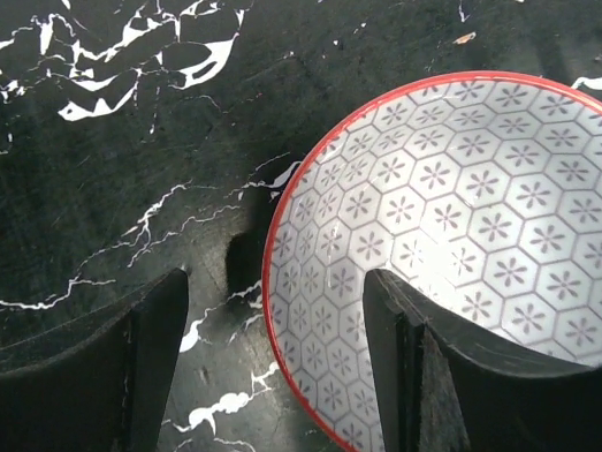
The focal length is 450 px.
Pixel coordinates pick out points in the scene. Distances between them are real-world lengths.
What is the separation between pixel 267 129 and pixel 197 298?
0.246 feet

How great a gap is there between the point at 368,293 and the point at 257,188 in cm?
6.6

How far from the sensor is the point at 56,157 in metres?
0.189

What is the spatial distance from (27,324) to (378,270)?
157 millimetres

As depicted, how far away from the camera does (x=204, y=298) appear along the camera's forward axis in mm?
189

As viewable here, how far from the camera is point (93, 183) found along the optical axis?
0.620 ft

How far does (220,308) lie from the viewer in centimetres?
18.9

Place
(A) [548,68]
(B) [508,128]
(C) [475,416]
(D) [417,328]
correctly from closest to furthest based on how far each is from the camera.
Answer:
(C) [475,416] → (D) [417,328] → (B) [508,128] → (A) [548,68]

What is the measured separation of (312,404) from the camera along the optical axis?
5.09 inches

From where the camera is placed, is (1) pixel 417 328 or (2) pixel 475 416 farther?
(1) pixel 417 328

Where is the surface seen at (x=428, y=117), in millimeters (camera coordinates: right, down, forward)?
(36, -31, 129)

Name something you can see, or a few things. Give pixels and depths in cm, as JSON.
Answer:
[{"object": "table", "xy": [69, 118], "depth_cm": 18.7}, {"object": "red-rimmed bowl", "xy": [484, 198], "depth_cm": 15.2}]

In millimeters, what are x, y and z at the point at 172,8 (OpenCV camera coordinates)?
(-52, -87, 180)

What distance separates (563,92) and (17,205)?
0.675ft

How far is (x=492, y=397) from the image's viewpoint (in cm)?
6.0

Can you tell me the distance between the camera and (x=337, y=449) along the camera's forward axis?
0.622 ft

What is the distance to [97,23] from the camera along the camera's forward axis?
18.3 cm

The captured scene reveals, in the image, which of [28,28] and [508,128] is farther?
[28,28]
